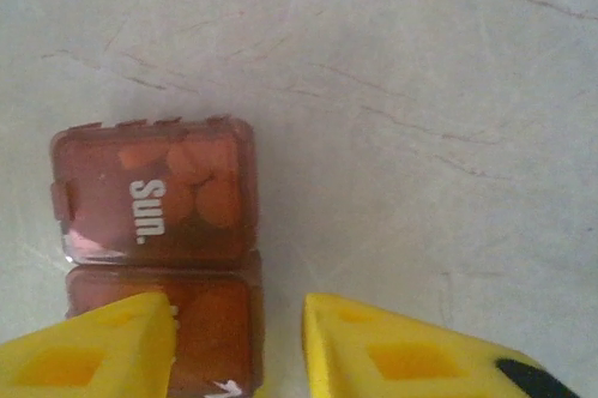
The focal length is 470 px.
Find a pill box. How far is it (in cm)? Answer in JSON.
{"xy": [158, 193], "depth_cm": 8.9}
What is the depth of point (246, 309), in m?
0.090
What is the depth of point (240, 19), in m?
0.105
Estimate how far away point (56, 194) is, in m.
0.094
